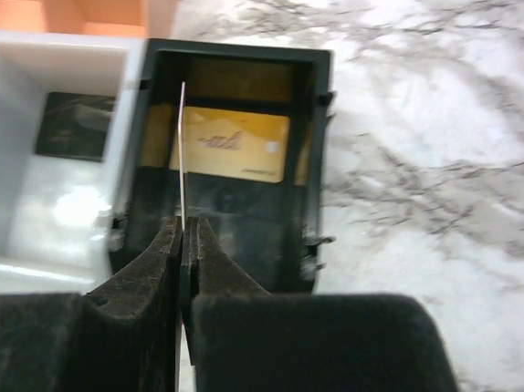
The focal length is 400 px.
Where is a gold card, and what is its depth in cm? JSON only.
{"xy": [233, 139], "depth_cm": 31.4}
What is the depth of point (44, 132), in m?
0.334
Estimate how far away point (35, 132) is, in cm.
33.5
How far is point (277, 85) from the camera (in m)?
0.286
